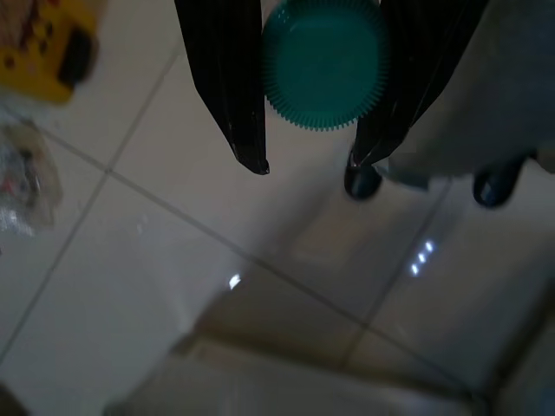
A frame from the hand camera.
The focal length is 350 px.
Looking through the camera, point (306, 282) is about 60 cm away.
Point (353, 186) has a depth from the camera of 59 cm.
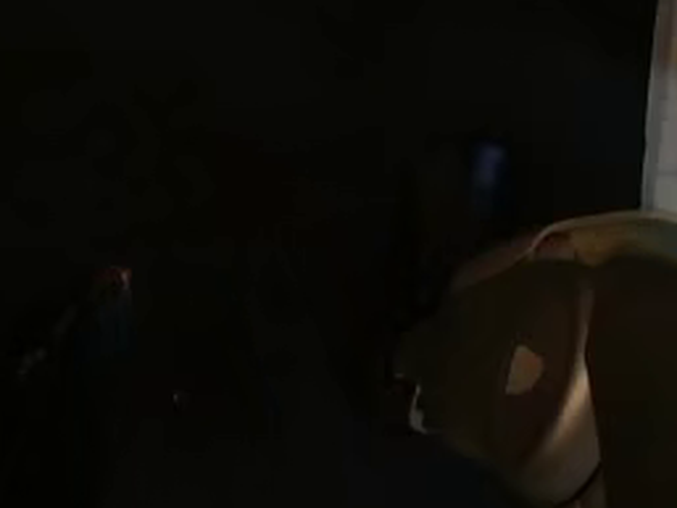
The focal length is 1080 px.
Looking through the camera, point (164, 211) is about 63 cm away.
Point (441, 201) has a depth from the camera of 65 cm.
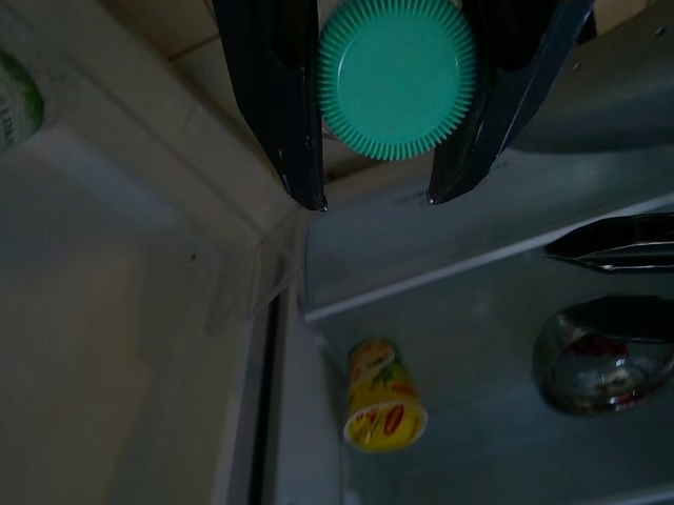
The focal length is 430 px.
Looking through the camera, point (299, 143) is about 8 cm away.
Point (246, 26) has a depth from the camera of 6 cm.
